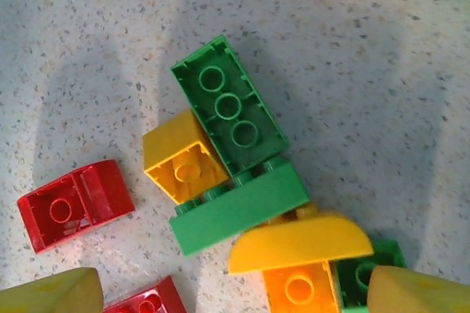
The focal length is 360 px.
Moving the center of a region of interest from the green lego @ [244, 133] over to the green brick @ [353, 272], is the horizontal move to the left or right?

right

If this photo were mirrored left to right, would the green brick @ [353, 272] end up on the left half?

yes

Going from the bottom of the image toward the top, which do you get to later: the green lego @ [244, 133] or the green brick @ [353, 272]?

the green lego

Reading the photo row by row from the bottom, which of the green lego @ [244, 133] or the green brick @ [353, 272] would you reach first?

the green brick

